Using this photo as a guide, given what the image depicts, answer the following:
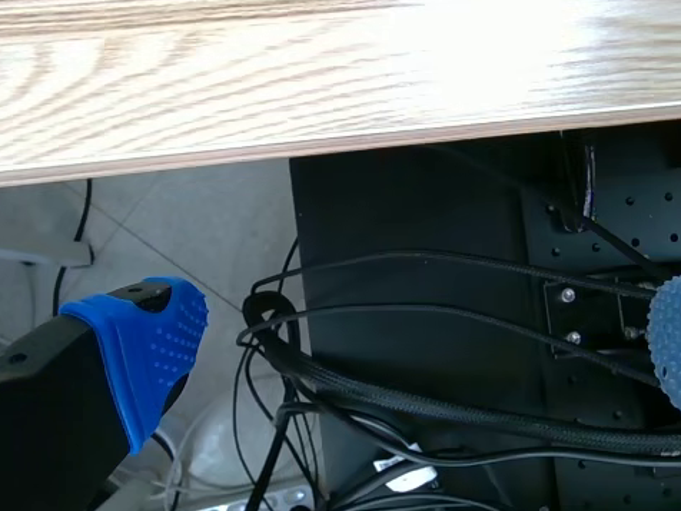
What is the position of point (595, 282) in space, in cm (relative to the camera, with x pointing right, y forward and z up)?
(16.4, 34.9, -1.7)

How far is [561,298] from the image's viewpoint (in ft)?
1.211

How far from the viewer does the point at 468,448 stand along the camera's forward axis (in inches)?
13.65

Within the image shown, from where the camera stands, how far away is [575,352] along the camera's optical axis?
13.23 inches

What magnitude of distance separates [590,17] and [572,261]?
0.237 meters

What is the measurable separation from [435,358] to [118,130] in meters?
0.271

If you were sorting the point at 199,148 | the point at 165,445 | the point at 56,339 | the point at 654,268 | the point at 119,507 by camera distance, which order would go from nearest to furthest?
the point at 56,339 → the point at 199,148 → the point at 654,268 → the point at 119,507 → the point at 165,445

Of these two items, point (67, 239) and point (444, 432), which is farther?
point (67, 239)

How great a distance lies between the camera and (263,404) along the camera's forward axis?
76.5cm

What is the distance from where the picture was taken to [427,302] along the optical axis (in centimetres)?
37.6

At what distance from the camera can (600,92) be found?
0.166 meters

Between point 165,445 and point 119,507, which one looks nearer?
point 119,507

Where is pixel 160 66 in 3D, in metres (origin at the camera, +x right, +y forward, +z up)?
(-0.050, 0.162, 0.052)

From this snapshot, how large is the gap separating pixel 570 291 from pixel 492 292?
52mm

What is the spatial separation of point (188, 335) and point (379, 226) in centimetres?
27.4

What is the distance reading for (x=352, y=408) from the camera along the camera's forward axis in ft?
1.187

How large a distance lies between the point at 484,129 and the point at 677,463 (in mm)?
238

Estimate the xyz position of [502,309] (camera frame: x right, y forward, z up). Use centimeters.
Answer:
(11.1, 37.5, -3.7)

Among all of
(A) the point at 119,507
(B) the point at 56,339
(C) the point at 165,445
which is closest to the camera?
(B) the point at 56,339

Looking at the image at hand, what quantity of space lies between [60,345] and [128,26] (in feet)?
0.371

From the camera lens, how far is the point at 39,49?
0.528 feet

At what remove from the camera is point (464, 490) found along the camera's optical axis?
1.140ft

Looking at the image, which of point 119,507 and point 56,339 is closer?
point 56,339
